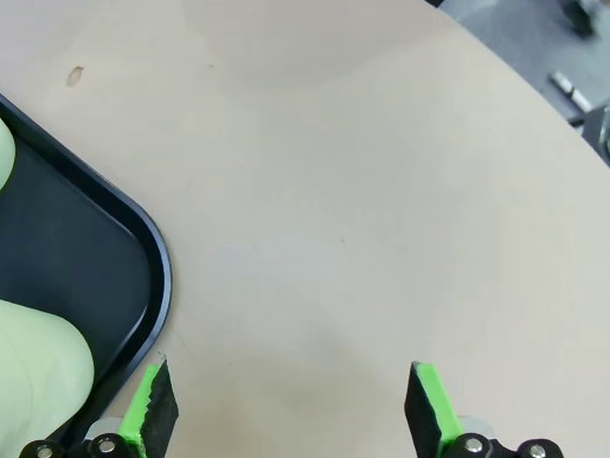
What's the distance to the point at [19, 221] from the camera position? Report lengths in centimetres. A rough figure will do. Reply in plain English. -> The camera sees the point at [19, 221] at a depth of 23 cm.
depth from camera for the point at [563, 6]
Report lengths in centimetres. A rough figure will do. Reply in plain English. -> The depth of the point at [563, 6] is 162 cm.
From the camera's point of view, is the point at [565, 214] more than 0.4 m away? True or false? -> False
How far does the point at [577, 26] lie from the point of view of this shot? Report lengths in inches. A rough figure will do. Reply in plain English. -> The camera is separated from the point at [577, 26] by 63 in.
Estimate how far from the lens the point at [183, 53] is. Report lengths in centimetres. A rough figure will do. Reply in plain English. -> The distance from the camera to the point at [183, 53] is 28 cm.
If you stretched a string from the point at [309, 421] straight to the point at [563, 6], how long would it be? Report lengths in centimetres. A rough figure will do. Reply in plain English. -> The 3D distance between the point at [309, 421] and the point at [563, 6] comes to 223 cm.
